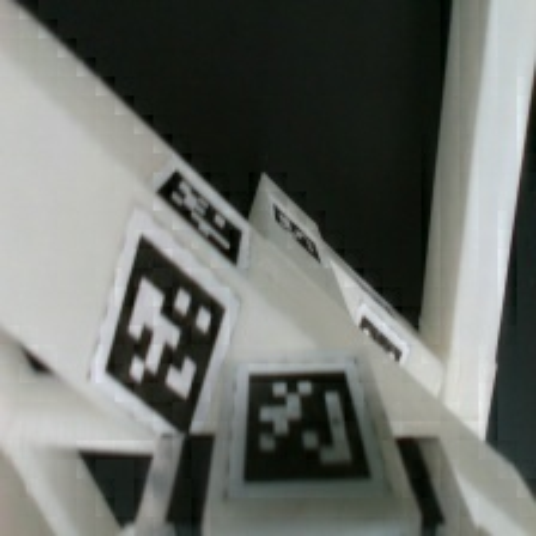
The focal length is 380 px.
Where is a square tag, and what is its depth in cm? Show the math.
Position in the image: (166, 331)
Edges: (108, 311), (228, 344)
Span in pixels = √((228 - 108)² + (344 - 311)²) = 124 px
Actual span ≈ 2.6 cm
Depth = focal length × actual span / span in pixels = 380 × 2.6 / 124 = 8.0 cm
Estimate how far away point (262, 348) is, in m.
0.084
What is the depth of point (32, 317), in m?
0.082
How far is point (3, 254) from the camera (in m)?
0.080
